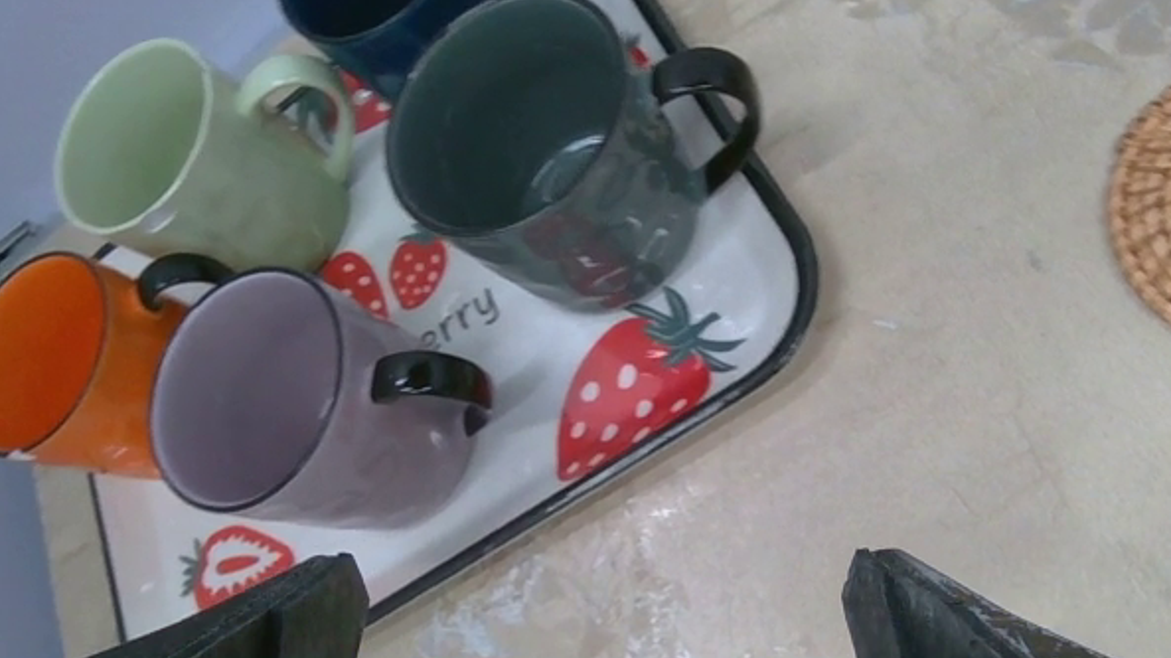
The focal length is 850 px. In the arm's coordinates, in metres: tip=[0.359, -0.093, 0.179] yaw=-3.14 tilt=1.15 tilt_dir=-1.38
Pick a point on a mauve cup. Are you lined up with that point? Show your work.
Mauve cup: pixel (275, 437)
Going straight down, the gripper lands at: (810, 621)
Error right in the picture ≈ -0.190 m
Error up in the picture ≈ 0.069 m
Picture right, in the arm's axes = (cos(yaw), sin(yaw)) = (cos(-3.14), sin(-3.14)) = (-1.000, -0.002)
Picture up, in the arm's axes = (-sin(yaw), cos(yaw)) = (0.002, -1.000)
Move = error right × picture right + error up × picture up = -0.190 × (-1.000, -0.002) + 0.069 × (0.002, -1.000) = (0.190, -0.069) m
New position = tip + move = (0.359, -0.093) + (0.190, -0.069) = (0.549, -0.162) m
Length of the move = √(0.190² + (-0.069)²) = 0.202 m
Lined up (within 0.02 m)? 0.202 ≥ 0.02, so no
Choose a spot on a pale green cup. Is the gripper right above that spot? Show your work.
Pale green cup: pixel (188, 172)
Going straight down, the gripper lands at: (810, 621)
Error right in the picture ≈ -0.212 m
Error up in the picture ≈ 0.168 m
Picture right, in the arm's axes = (cos(yaw), sin(yaw)) = (cos(-3.14), sin(-3.14)) = (-1.000, -0.002)
Picture up, in the arm's axes = (-sin(yaw), cos(yaw)) = (0.002, -1.000)
Move = error right × picture right + error up × picture up = -0.212 × (-1.000, -0.002) + 0.168 × (0.002, -1.000) = (0.212, -0.168) m
New position = tip + move = (0.359, -0.093) + (0.212, -0.168) = (0.571, -0.261) m
Length of the move = √(0.212² + (-0.168)²) = 0.270 m
Lined up (within 0.02 m)? 0.270 ≥ 0.02, so no
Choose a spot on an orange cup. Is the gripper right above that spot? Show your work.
Orange cup: pixel (62, 354)
Going straight down, the gripper lands at: (810, 621)
Error right in the picture ≈ -0.306 m
Error up in the picture ≈ 0.115 m
Picture right, in the arm's axes = (cos(yaw), sin(yaw)) = (cos(-3.14), sin(-3.14)) = (-1.000, -0.002)
Picture up, in the arm's axes = (-sin(yaw), cos(yaw)) = (0.002, -1.000)
Move = error right × picture right + error up × picture up = -0.306 × (-1.000, -0.002) + 0.115 × (0.002, -1.000) = (0.306, -0.114) m
New position = tip + move = (0.359, -0.093) + (0.306, -0.114) = (0.665, -0.207) m
Length of the move = √(0.306² + (-0.114)²) = 0.327 m
Lined up (within 0.02 m)? 0.327 ≥ 0.02, so no
